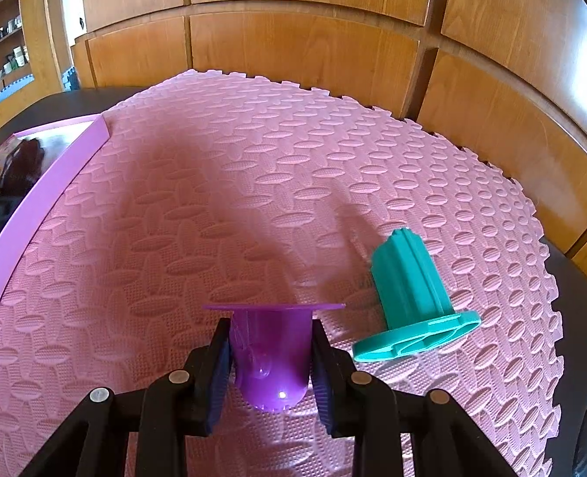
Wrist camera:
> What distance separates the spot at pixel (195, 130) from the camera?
9.3 inches.
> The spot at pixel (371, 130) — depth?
10.9 inches.
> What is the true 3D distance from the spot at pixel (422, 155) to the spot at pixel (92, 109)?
21.4 inches.
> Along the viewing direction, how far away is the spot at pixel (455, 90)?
10.3 inches.
